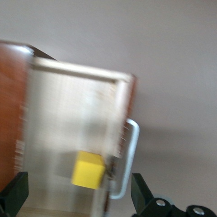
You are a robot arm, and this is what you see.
Q: L/R offset to the yellow block @ (87,169) from the tips (cm)?
A: right: 0.4
Q: What distance along the pointing axis separates the jaws from the yellow block @ (87,169) (cm)?
A: 14.3
